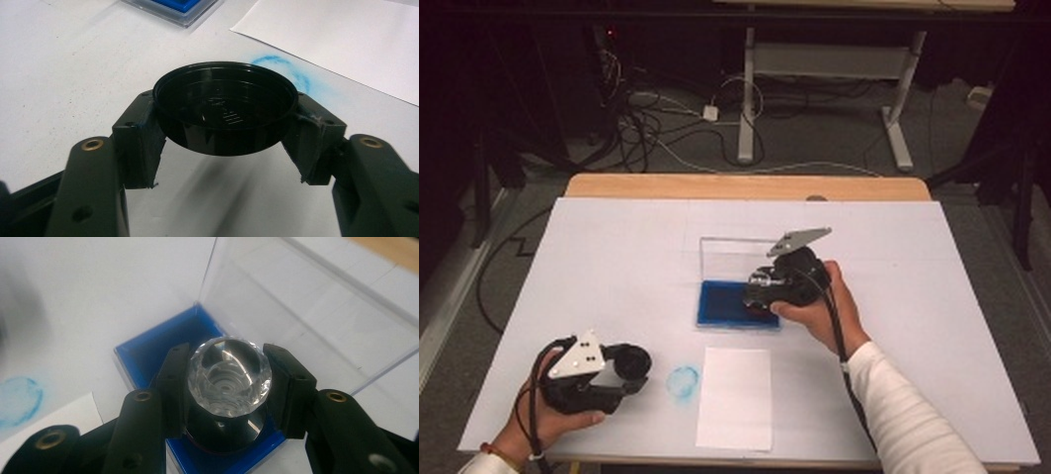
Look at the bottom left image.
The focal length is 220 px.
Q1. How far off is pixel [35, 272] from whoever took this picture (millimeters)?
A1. 255 mm.

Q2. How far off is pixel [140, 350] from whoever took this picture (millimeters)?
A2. 179 mm.

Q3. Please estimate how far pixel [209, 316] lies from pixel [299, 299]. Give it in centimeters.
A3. 10.0 cm.

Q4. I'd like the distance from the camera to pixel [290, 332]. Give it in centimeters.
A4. 20.0 cm.

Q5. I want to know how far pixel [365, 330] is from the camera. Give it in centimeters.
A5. 19.8 cm.

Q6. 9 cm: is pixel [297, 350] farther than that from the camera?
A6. Yes.

